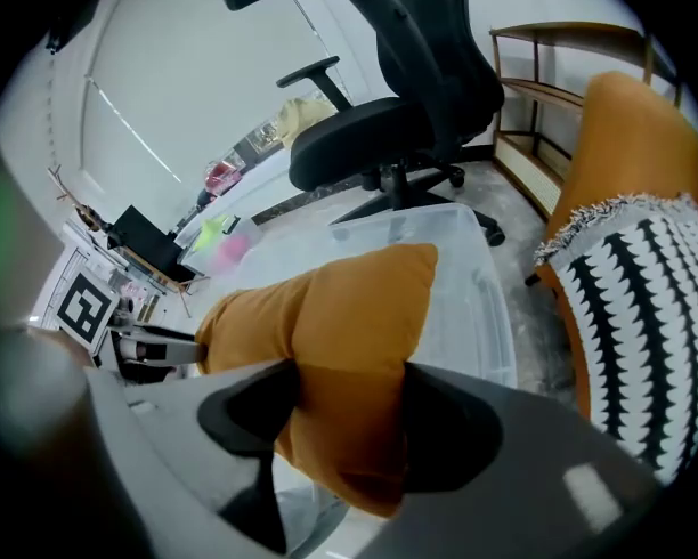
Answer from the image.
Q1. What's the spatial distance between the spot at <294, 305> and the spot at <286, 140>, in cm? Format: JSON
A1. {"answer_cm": 108.9}

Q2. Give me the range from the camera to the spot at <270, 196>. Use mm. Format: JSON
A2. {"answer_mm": 1068}

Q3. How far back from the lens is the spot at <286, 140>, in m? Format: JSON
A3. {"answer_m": 0.781}

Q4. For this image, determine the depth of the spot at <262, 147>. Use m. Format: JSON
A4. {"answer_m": 0.980}

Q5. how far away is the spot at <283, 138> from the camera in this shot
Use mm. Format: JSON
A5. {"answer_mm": 782}

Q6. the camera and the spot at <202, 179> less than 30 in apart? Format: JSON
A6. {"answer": false}

